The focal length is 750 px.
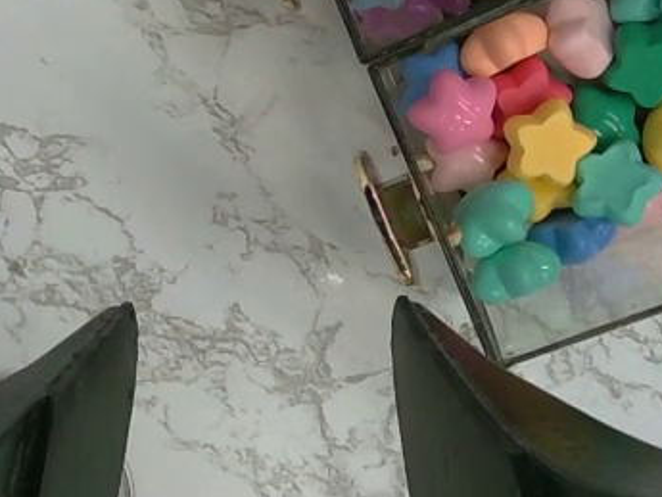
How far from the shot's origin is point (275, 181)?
0.788 feet

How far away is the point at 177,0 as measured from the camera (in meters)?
0.23

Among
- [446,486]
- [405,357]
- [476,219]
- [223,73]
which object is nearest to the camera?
[446,486]

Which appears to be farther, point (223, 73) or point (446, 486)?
point (223, 73)

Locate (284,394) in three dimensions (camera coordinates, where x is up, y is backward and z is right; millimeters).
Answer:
(-49, -257, -16)

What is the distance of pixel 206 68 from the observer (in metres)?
0.23

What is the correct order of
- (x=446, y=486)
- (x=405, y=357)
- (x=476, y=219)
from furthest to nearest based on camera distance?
(x=476, y=219) → (x=405, y=357) → (x=446, y=486)

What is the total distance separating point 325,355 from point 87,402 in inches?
5.99

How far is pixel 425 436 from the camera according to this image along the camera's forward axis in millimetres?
119

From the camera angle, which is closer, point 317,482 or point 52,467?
point 52,467

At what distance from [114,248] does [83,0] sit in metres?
0.08

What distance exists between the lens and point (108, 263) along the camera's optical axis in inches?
9.88

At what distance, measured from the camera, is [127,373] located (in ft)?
0.44

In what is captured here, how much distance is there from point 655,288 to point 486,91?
0.09m

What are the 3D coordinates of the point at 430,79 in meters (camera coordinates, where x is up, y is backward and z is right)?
(0.046, -0.206, 0.027)

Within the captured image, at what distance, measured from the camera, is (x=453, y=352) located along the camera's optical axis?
11.5cm

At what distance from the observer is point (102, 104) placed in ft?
0.78

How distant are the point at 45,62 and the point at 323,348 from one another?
0.13m

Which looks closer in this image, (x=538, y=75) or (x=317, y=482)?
(x=538, y=75)

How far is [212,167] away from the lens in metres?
0.24

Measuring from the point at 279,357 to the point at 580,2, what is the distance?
0.465ft

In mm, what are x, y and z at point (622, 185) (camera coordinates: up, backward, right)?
(17, -204, 77)

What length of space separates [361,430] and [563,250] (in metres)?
0.09
